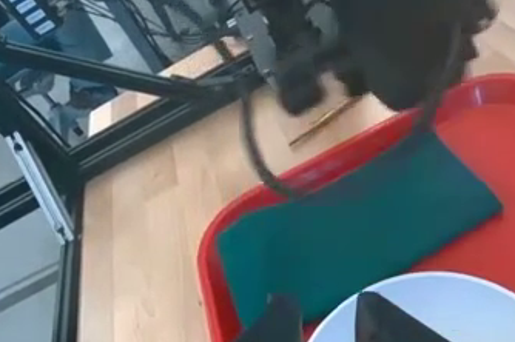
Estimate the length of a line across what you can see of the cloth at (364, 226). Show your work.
Real span ≈ 23.8 cm
Opposite edges: (229, 291), (473, 175)
Apparent span = √((473 - 229)² + (291 - 175)²) = 270 px
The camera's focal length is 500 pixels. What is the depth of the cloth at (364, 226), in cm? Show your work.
Distance = focal length × real span / apparent span = 500 × 23.8 / 270 = 44.1 cm
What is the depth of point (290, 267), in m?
0.442
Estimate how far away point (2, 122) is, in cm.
60.5
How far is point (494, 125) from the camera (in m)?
0.456
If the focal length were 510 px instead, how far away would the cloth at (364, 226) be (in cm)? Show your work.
Distance = focal length × real span / apparent span = 510 × 23.8 / 270 = 45.0 cm
